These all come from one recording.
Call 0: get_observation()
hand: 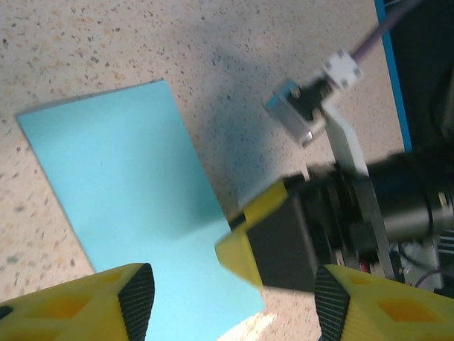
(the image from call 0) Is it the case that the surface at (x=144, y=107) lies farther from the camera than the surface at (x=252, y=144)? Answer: no
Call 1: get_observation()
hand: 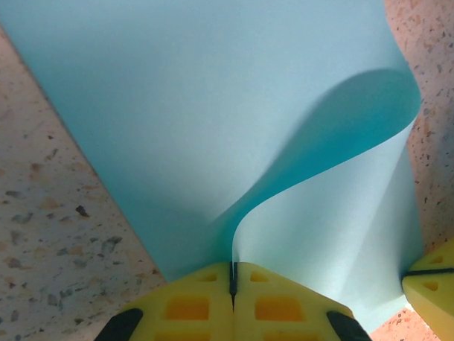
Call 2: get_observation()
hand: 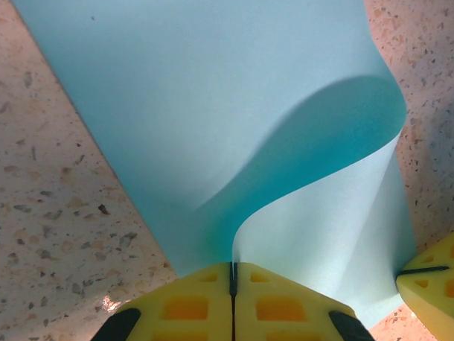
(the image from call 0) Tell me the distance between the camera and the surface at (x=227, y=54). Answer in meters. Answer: 0.257 m
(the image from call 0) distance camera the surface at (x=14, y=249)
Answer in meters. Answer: 0.151 m
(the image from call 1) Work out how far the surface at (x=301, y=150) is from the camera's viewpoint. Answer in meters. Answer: 0.094 m
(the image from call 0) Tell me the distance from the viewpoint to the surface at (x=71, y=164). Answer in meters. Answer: 0.171 m
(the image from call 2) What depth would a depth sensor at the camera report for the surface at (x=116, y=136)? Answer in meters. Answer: 0.082 m
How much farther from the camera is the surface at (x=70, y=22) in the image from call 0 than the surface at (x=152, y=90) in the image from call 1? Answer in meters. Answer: 0.101 m
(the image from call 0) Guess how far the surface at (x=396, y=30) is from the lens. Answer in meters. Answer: 0.536 m
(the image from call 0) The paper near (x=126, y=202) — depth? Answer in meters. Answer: 0.192 m
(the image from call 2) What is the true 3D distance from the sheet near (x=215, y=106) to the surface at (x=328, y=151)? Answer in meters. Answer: 0.047 m
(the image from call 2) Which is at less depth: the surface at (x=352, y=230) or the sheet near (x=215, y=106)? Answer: the sheet near (x=215, y=106)
